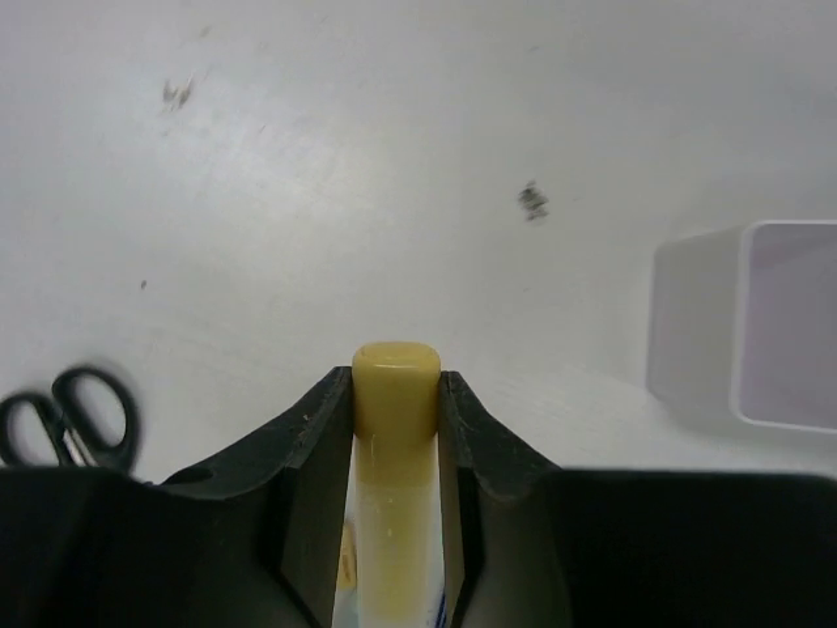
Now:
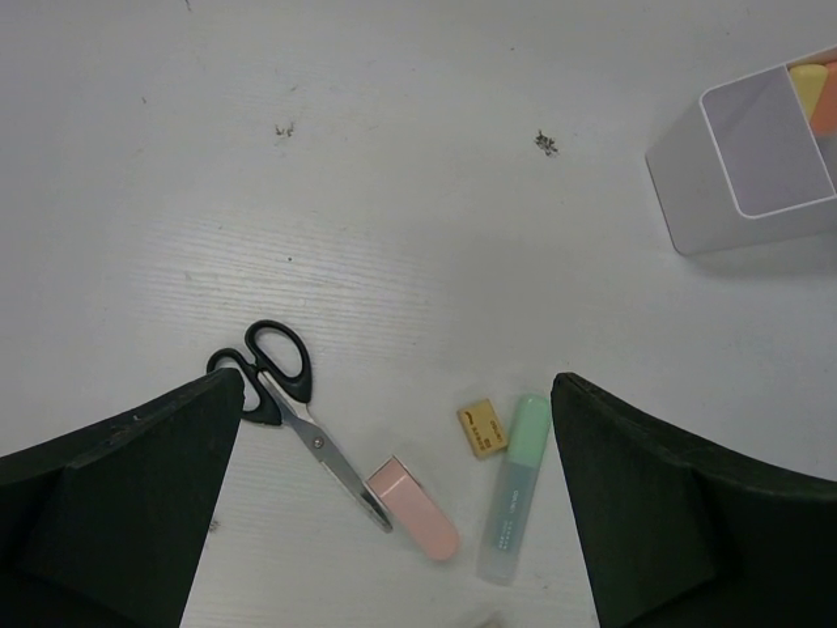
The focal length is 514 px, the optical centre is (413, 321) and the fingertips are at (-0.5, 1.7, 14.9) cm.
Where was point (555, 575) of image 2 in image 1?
out of view
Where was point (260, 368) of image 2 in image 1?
[65, 426]
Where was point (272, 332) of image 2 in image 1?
[99, 384]
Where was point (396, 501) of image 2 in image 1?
out of view
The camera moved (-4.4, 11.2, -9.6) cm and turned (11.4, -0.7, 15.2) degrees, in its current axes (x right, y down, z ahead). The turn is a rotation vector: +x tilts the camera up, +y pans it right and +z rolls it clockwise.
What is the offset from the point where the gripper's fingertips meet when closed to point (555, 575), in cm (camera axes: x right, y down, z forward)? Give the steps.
Same point in image 1: out of view, so can't triangulate
Estimated depth ≈ 32.5 cm
Right of the camera ≈ 9.1 cm
Down from the camera ≈ 16.2 cm
From the fingertips = (right, down, depth) - fingertips = (9.1, 16.2, 32.5) - (-0.5, 1.7, 14.9) = (9.6, 14.5, 17.6) cm
Between the fingers? no
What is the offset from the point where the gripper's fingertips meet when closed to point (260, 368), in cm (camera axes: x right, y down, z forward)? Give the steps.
Same point in image 1: (65, 426)
Lens distortion: small
Corrected for the turn = (65, 426) rotated by (-11.4, 0.7, -15.2) degrees = (102, 633)
Disparity in y = 633 - 368 = 265 px
Pixels from centre = 633 - 321 = 312 px
Depth = (focal length × move down - pixels from centre × move ahead) / disparity = (514 × 11.2 - 312 × (-9.6)) / 265 = (5756.8 - (-2995.2)) / 265 = 8752 / 265 = 33.0 cm
Right of the camera = (x - centre x) × depth / focal length = (260 - 413) × 33.0 / 514 = -9.8 cm
Down from the camera = (y - centre y) × depth / focal length = (368 - 321) × 33.0 / 514 = 3.0 cm
From the fingertips = (right, down, depth) - fingertips = (-9.8, 3.0, 33.0) - (-0.5, 1.7, 14.9) = (-9.3, 1.3, 18.1) cm
Between the fingers? no
